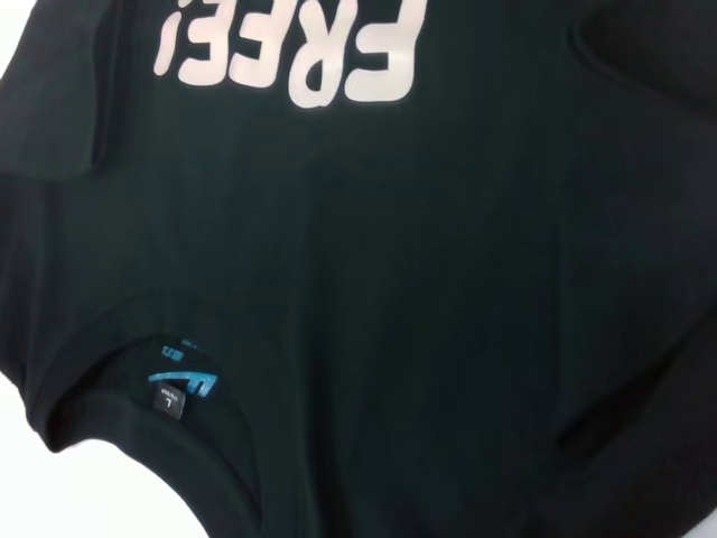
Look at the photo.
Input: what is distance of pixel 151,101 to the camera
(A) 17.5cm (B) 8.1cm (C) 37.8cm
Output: C
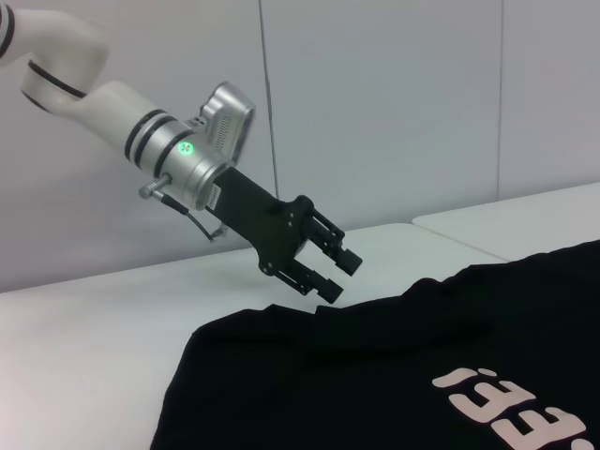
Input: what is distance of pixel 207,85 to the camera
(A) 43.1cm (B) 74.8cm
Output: B
